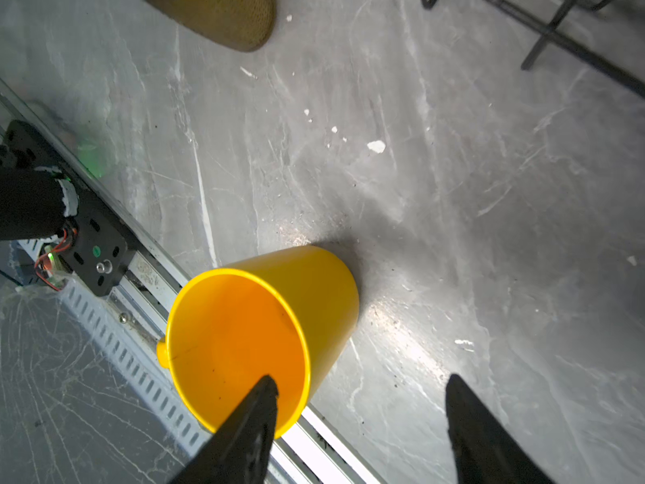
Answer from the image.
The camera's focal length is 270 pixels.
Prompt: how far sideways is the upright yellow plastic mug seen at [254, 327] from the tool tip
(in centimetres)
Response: 6.9 left

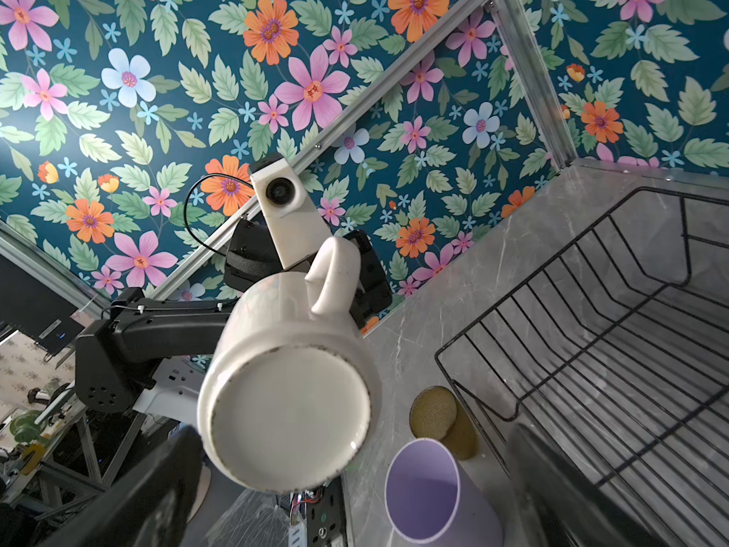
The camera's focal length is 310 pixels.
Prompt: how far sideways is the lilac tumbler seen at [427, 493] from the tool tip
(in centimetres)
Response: 9.4 right

